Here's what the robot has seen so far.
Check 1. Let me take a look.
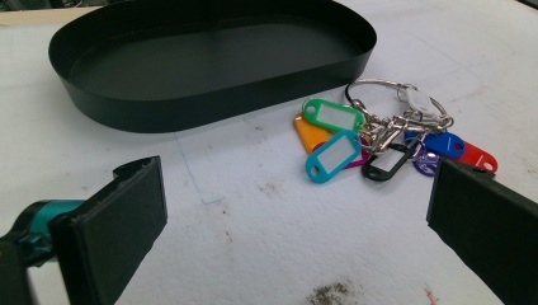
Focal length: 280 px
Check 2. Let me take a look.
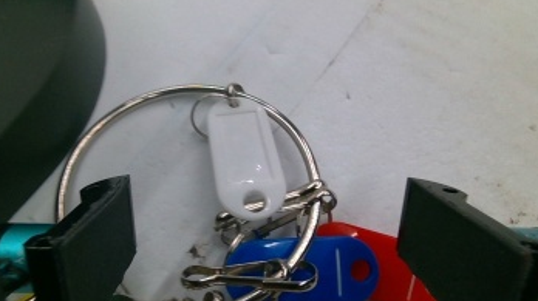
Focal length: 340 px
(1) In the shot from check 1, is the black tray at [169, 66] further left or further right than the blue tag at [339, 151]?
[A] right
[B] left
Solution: B
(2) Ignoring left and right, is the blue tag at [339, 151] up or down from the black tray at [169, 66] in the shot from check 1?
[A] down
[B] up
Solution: A
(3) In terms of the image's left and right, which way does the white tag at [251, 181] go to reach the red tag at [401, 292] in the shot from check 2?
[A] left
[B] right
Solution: B
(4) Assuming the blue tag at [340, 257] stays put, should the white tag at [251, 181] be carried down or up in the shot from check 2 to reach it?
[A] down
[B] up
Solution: A
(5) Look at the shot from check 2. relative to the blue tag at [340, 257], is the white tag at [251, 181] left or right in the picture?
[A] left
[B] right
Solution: A
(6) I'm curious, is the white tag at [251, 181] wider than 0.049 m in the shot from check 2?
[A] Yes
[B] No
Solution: B
